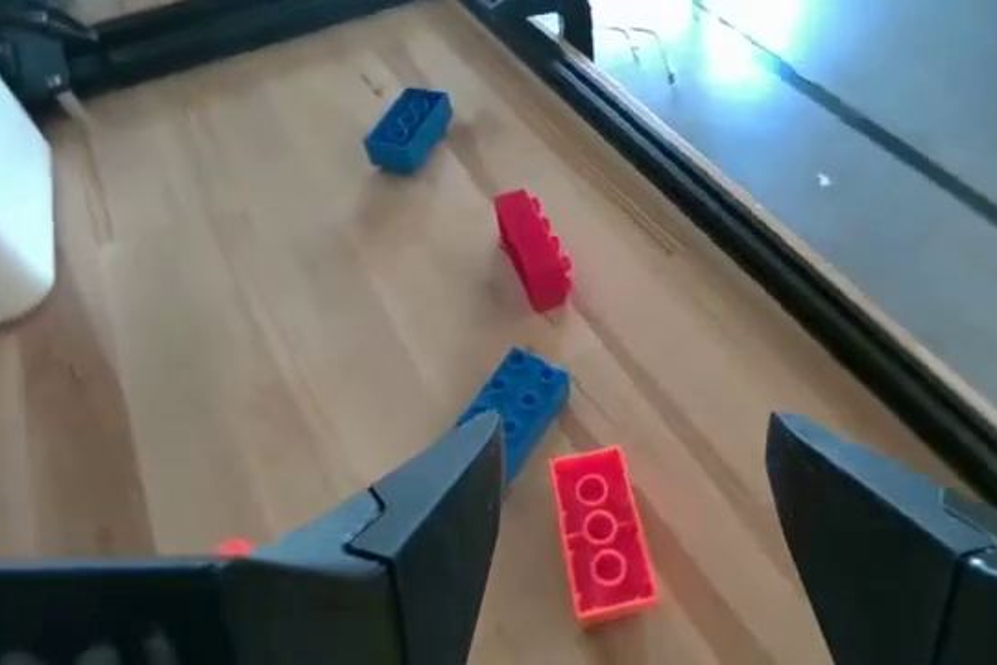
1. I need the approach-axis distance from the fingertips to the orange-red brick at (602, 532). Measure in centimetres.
10.6 cm
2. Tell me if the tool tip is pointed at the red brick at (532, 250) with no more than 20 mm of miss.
Nope
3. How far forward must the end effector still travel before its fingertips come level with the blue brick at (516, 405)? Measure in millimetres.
153 mm
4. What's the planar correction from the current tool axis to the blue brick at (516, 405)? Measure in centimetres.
Left 4.2 cm and down 7.2 cm
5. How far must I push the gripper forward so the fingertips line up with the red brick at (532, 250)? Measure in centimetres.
22.1 cm
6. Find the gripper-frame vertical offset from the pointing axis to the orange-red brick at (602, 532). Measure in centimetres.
Down 10.6 cm
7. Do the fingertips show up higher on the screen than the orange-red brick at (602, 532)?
Yep
